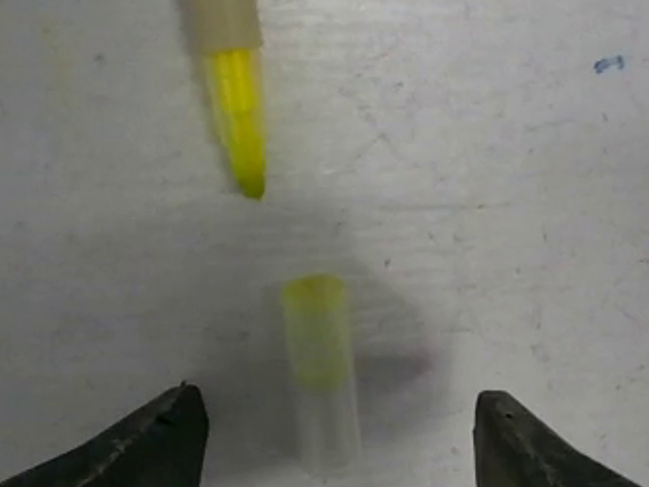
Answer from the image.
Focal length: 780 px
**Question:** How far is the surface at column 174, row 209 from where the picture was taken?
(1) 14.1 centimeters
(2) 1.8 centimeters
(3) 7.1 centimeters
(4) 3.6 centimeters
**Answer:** 1

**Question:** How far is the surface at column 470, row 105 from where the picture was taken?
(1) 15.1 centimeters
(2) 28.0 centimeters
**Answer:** 1

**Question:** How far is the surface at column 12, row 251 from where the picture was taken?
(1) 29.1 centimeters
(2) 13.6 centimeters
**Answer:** 2

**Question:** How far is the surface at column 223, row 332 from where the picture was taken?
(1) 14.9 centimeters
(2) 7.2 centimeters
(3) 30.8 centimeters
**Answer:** 1

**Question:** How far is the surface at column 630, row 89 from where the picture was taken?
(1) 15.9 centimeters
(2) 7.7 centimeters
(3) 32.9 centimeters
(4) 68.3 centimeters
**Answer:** 1

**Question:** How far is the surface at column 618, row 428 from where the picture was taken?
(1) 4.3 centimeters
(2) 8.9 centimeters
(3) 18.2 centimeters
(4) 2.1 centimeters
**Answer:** 3

